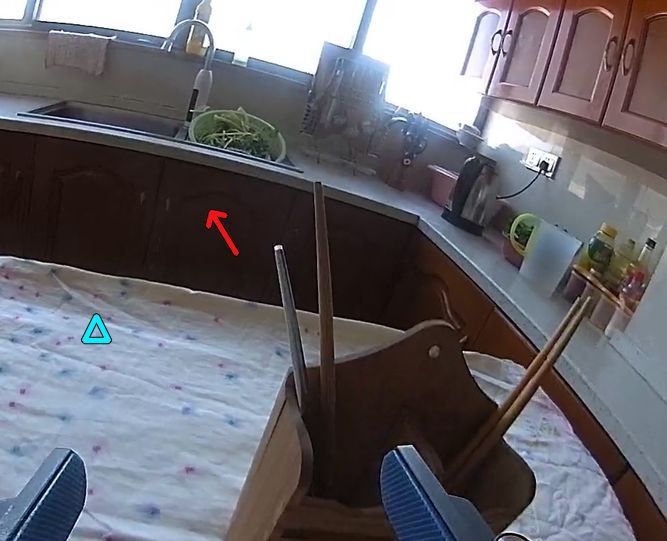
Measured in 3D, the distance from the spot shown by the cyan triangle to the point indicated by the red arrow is 3 ft.
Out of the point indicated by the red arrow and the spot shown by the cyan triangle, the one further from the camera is the point indicated by the red arrow.
